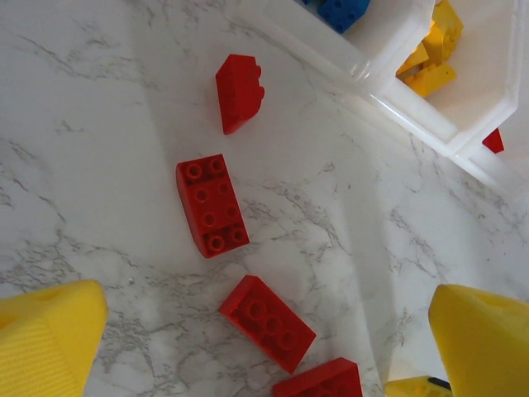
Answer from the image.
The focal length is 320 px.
Input: Give me the range from the camera to the studs-up red brick. Report lengths in cm. No need to be exact.
Output: 21
Input: What's the real length of the studs-up red brick, longest dimension? Report lengths in cm. No need to be exact.
Output: 6
Input: Judging by the image, how wide do you think the studs-up red brick is? Report lengths in cm. No need to be exact.
Output: 3
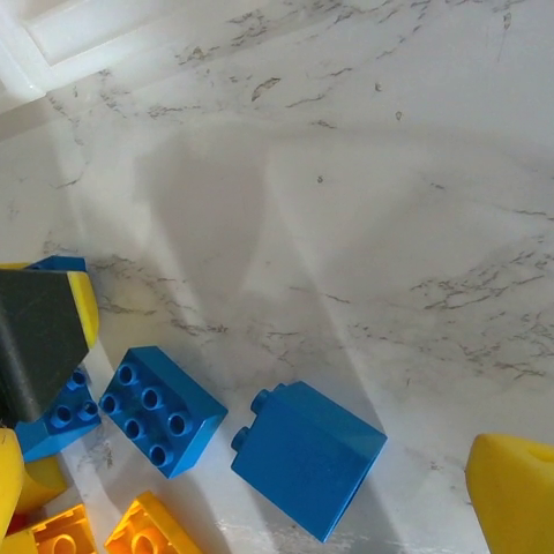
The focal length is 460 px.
Input: Give me the range from the camera to the studs-up blue brick. Report lengths in cm. No need to be exact.
Output: 19
Input: What's the real length of the studs-up blue brick, longest dimension? Report lengths in cm. No need to be exact.
Output: 5
Input: Judging by the image, how wide do you think the studs-up blue brick is? Report lengths in cm. No need to be exact.
Output: 4
